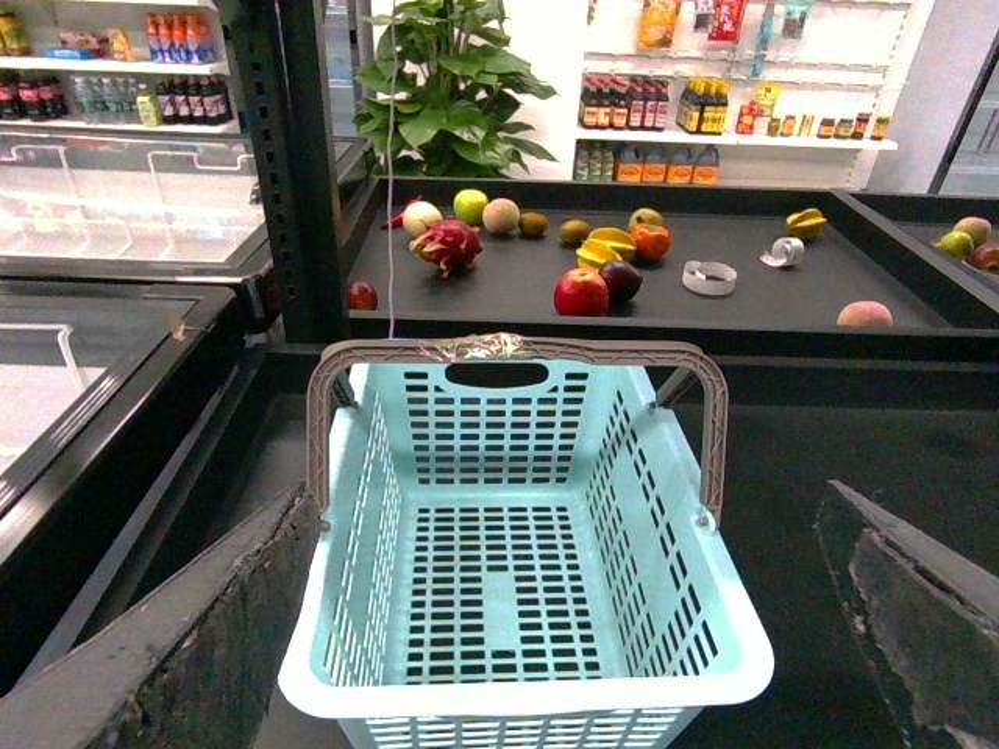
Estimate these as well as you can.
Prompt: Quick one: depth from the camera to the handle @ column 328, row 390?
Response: It's 43.1 cm away.

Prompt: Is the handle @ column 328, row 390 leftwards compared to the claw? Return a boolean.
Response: True

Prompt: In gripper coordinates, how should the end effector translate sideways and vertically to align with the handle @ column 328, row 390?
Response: Move 12.8 cm to the left and 15.3 cm down.

